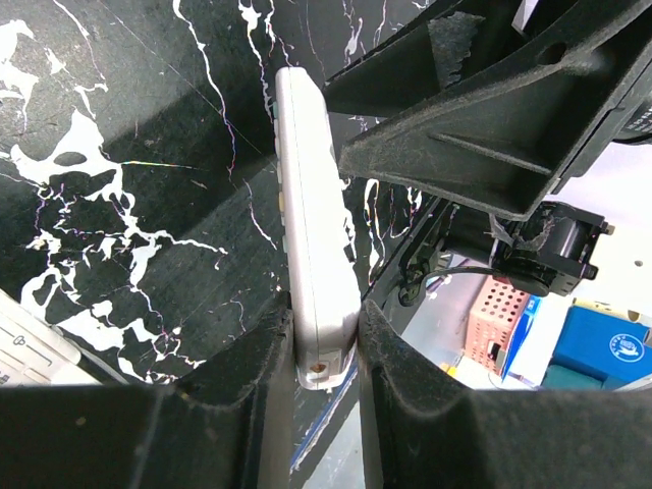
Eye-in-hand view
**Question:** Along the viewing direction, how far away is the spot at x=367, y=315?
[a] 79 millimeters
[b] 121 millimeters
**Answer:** b

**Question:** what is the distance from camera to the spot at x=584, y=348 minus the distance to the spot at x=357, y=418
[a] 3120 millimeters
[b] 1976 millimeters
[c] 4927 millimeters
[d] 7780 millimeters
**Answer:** b

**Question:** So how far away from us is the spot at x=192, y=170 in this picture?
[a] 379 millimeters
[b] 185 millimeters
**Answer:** b

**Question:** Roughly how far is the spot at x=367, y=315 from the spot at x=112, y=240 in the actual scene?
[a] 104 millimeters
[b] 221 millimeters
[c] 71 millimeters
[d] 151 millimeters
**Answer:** a

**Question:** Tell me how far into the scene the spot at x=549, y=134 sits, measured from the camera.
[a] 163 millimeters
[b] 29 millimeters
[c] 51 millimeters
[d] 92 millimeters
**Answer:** a

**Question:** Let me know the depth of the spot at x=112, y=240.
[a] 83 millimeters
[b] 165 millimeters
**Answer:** b

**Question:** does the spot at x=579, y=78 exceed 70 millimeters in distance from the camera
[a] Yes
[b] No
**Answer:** a

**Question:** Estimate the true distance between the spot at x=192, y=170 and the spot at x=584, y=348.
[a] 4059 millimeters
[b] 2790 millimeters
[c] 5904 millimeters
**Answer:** b

